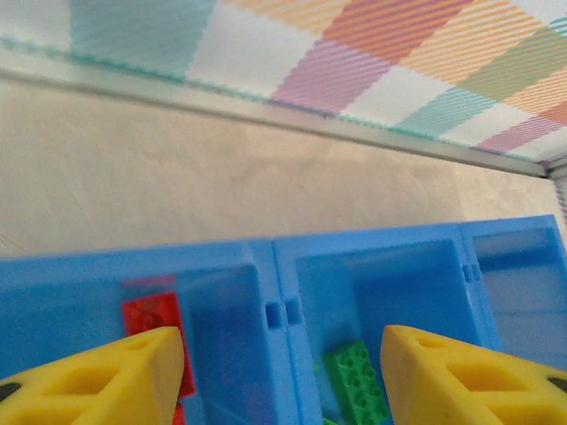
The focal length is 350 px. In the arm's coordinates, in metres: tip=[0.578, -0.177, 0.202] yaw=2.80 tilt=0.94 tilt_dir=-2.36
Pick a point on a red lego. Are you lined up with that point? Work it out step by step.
Red lego: pixel (152, 312)
Where the gripper would land if lowered straight down: (151, 346)
Gap right in the image ≈ -0.005 m
Gap up in the image ≈ 0.020 m
Image right, in the arm's axes = (cos(yaw), sin(yaw)) = (cos(2.80), sin(2.80)) = (-0.942, 0.335)
Image up, in the arm's axes = (-sin(yaw), cos(yaw)) = (-0.335, -0.942)
Move = gap right · image right + gap up · image up = -0.005 · (-0.942, 0.335) + 0.020 · (-0.335, -0.942) = (-0.002, -0.021) m
Goal = tip + move = (0.578, -0.177) + (-0.002, -0.021) = (0.576, -0.198) m
Distance to move = √((-0.002)² + (-0.021)²) = 0.021 m
Lined up (within 0.02 m)? 0.021 ≥ 0.02, so no
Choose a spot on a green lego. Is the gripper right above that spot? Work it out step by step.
Green lego: pixel (351, 372)
Where the gripper would land if lowered straight down: (151, 346)
Gap right in the image ≈ 0.155 m
Gap up in the image ≈ -0.021 m
Image right, in the arm's axes = (cos(yaw), sin(yaw)) = (cos(2.80), sin(2.80)) = (-0.942, 0.335)
Image up, in the arm's axes = (-sin(yaw), cos(yaw)) = (-0.335, -0.942)
Move = gap right · image right + gap up · image up = 0.155 · (-0.942, 0.335) + (-0.021) · (-0.335, -0.942) = (-0.139, 0.072) m
Goal = tip + move = (0.578, -0.177) + (-0.139, 0.072) = (0.439, -0.105) m
Distance to move = √((-0.139)² + 0.072²) = 0.157 m
Lined up (within 0.02 m)? 0.157 ≥ 0.02, so no
